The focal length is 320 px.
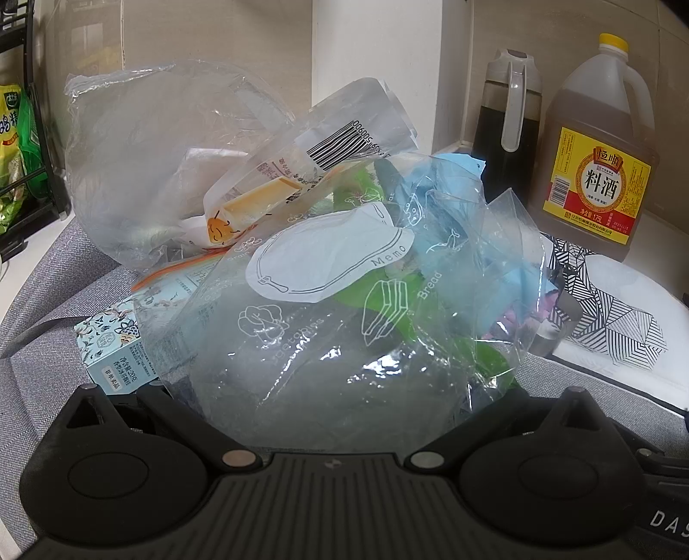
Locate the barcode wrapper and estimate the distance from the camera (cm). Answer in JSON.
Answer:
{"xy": [344, 142], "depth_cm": 12.8}

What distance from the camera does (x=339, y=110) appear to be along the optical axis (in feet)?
0.388

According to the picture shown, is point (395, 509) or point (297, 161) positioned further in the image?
point (297, 161)

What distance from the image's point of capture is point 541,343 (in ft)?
0.546

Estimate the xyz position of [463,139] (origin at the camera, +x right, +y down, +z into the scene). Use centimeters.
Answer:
(16.6, -19.4, 36.5)

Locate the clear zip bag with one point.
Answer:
[327,336]

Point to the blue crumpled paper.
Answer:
[435,202]

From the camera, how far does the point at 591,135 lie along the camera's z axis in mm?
214

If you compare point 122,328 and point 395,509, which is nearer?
point 395,509

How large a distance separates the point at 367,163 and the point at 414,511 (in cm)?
13.3

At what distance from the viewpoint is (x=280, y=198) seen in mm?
145

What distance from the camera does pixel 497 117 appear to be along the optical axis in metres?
0.273

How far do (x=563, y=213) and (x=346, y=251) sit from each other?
0.294 m

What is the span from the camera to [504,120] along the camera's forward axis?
25.5 centimetres

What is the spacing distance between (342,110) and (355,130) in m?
0.011

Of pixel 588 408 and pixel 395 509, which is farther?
pixel 588 408

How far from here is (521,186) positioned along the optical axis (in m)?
0.303

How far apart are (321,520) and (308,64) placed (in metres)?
0.386

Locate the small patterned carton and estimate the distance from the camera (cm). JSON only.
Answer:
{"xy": [114, 349], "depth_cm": 12.5}

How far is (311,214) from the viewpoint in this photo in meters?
0.141

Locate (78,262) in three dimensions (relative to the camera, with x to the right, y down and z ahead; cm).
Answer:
(-17.2, -1.7, 16.4)
